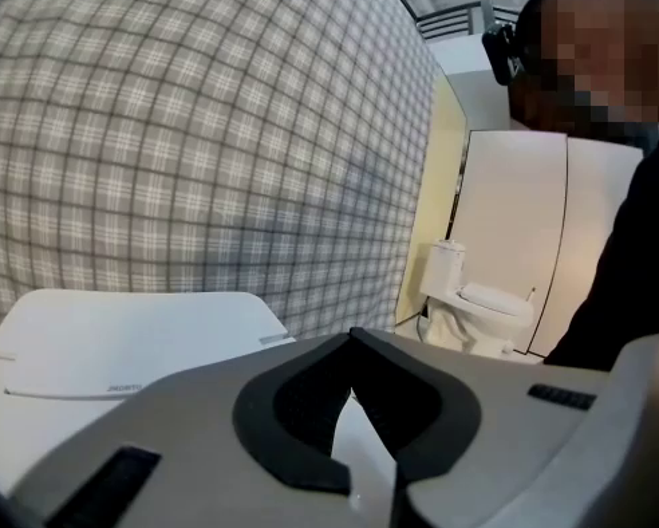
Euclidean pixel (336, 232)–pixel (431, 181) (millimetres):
862
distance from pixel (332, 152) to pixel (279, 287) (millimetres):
422
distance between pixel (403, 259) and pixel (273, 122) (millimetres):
949
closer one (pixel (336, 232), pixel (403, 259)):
pixel (336, 232)
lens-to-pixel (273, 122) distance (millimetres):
396
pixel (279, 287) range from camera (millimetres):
561
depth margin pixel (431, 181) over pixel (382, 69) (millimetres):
554
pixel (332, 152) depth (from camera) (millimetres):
539
